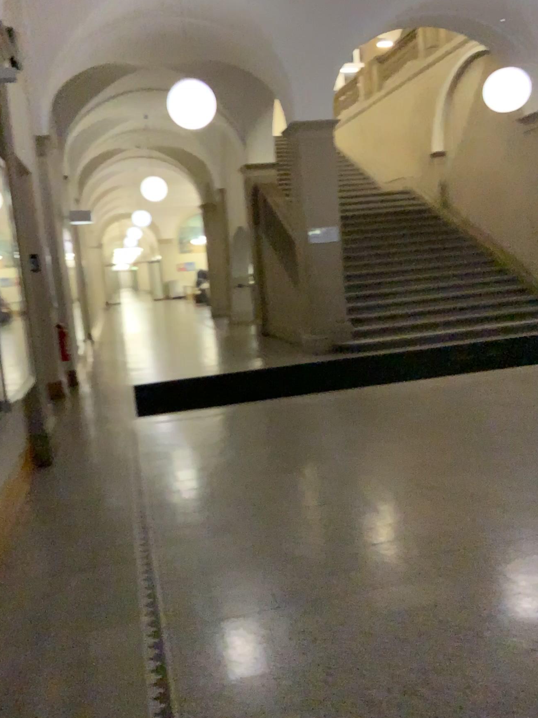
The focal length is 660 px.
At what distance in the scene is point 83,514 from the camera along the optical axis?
3.90 m

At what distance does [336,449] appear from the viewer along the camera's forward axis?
496cm

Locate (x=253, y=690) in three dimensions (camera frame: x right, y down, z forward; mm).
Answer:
(-52, 1077, 2188)

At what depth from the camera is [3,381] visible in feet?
11.8

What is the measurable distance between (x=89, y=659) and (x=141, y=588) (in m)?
0.51

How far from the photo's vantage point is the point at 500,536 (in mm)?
3181

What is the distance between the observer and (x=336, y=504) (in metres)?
3.76

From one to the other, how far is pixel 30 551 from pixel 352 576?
5.48 ft

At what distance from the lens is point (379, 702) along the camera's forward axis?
2.08 meters

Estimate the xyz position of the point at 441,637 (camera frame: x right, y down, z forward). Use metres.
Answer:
(0.61, 0.99, 2.40)

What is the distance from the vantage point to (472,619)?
2503 mm

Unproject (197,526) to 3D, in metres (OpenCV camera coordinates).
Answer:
(-0.38, 0.90, 3.57)

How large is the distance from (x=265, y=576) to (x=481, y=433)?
2.53 meters

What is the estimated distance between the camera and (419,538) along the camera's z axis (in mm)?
3215

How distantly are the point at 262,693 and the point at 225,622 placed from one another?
0.46 metres

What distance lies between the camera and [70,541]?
11.5ft
